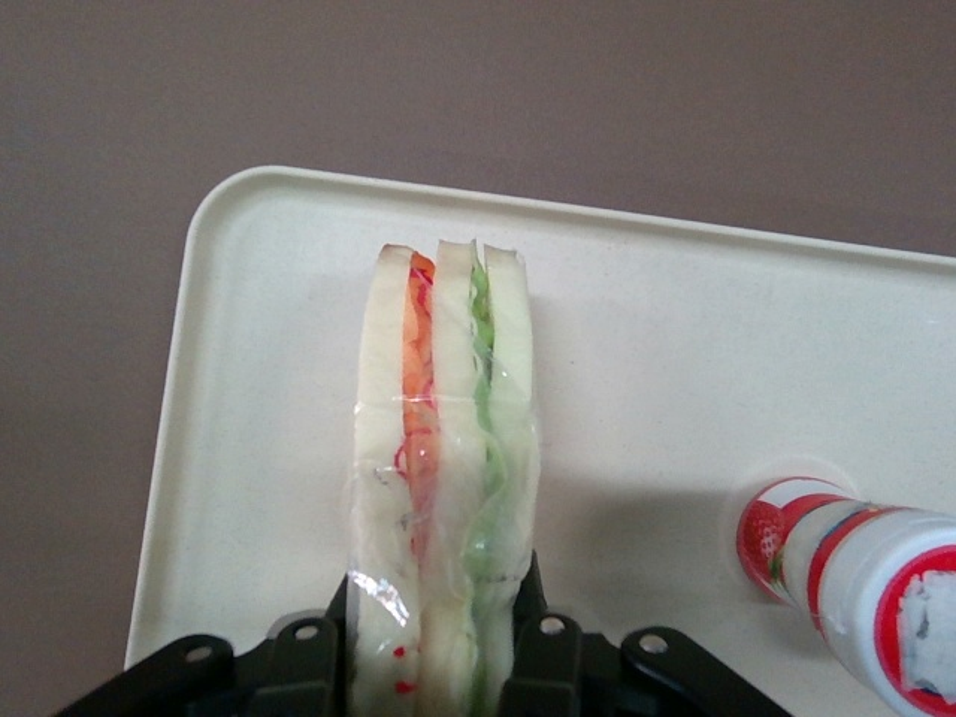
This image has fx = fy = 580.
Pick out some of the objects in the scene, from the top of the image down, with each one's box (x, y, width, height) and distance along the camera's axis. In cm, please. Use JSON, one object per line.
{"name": "white tray", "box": [127, 167, 829, 550], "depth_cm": 22.7}
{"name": "white red bottle", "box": [736, 478, 220, 239], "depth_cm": 14.8}

